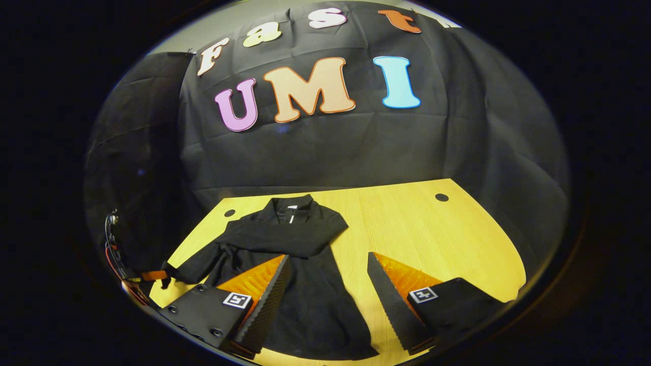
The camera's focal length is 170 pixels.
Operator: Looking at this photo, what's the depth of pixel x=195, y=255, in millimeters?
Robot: 364 mm
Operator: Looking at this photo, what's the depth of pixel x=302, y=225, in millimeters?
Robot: 450 mm
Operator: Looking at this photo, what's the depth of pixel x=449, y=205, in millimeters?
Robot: 427 mm
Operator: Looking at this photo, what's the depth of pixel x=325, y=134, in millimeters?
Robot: 670 mm
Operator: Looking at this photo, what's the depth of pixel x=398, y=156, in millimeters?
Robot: 638 mm
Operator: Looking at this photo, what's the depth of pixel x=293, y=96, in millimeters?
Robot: 588 mm
